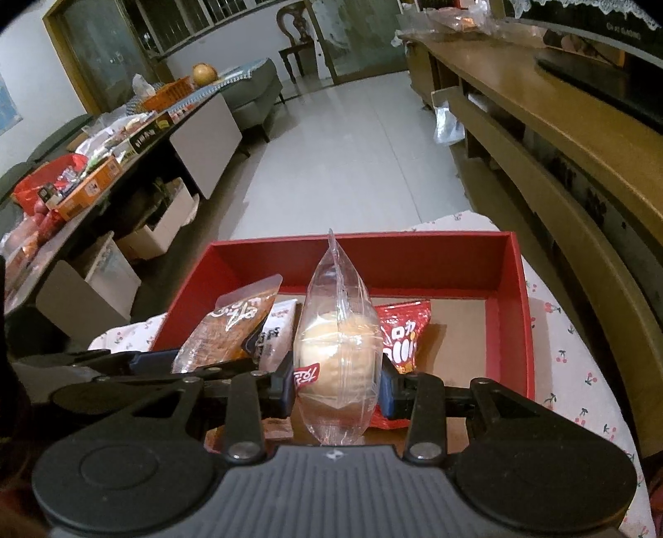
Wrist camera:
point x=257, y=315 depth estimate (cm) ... 20.0
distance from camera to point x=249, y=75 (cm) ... 118.2
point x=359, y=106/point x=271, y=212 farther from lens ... point x=359, y=106
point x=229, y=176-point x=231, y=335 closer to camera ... point x=231, y=335
